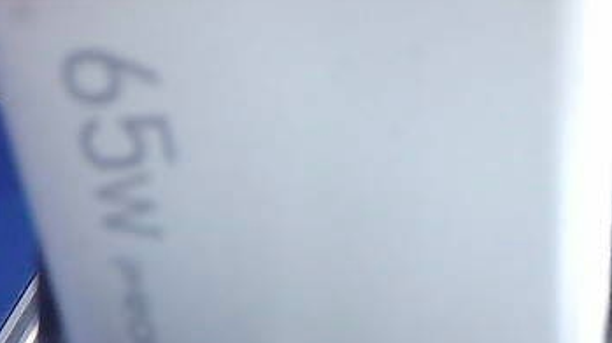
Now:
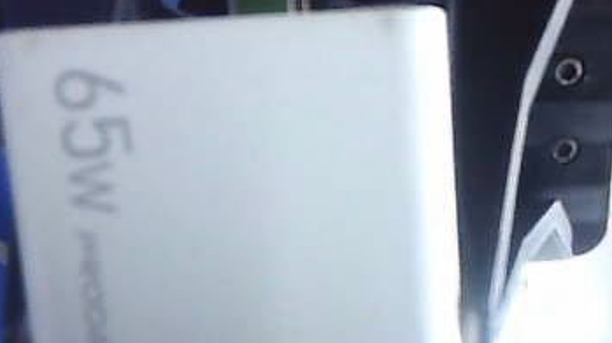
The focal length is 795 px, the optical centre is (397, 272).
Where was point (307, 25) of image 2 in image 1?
moved
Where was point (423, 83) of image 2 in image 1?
moved
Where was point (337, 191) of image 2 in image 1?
moved
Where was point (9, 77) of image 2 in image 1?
moved
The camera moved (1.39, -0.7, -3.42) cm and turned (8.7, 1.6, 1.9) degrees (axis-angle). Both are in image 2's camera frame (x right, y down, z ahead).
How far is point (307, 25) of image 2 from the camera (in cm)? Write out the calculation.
Same point in image 1: it moved, so can't triangulate
Estimated depth: about 6.7 cm
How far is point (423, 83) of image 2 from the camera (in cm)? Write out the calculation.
Same point in image 1: it moved, so can't triangulate
Estimated depth: about 6.9 cm
